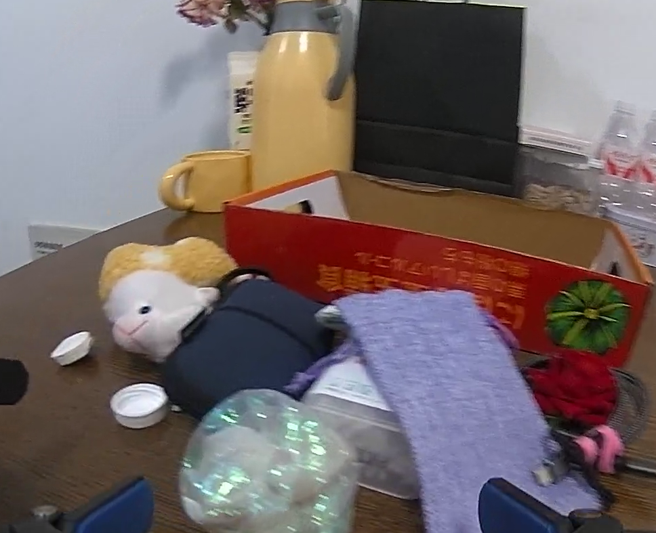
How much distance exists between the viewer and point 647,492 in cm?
20.4

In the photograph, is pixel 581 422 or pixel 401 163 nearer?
pixel 581 422

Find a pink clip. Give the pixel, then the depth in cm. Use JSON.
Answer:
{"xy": [598, 446], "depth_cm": 21.3}

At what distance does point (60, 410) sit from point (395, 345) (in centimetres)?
19.1

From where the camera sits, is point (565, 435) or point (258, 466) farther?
point (565, 435)

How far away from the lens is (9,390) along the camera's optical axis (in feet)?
0.553

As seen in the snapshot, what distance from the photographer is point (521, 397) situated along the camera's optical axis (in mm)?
237

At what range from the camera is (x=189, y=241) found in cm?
36.8

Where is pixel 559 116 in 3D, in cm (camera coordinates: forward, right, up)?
(73.8, 37.1, 25.8)

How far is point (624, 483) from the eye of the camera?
0.210m

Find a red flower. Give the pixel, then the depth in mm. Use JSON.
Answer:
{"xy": [575, 385], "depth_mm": 247}

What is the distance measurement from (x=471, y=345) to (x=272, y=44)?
1.763ft

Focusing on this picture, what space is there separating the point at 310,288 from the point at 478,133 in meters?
0.430

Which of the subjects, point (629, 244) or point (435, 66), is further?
point (435, 66)

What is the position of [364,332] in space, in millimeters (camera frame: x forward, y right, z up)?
(227, 16, -30)

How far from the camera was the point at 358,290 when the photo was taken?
1.248 feet

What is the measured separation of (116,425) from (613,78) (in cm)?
82.4

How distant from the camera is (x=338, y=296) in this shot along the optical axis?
0.390m

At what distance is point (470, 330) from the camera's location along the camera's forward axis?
257 millimetres
